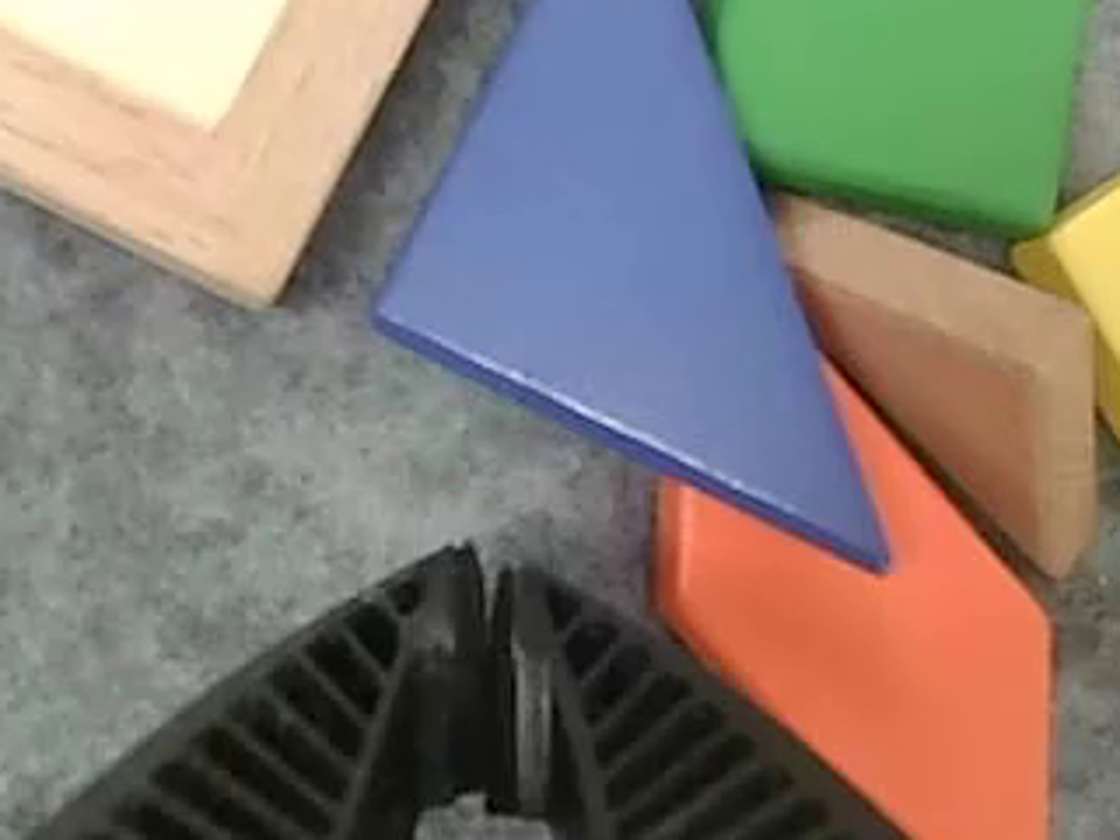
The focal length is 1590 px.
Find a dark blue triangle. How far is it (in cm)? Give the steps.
Position in the image: (593, 271)
Edge pixels: (395, 339), (760, 206)
Size in pixels = √((760 − 395)² + (339 − 206)²) = 388 px
Real size ≈ 3.3 cm
Distance = focal length × real size / size in pixels = 1590 × 3.3 / 388 = 13.5 cm
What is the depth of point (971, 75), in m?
0.15
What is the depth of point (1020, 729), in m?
0.14
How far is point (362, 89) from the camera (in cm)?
13.4
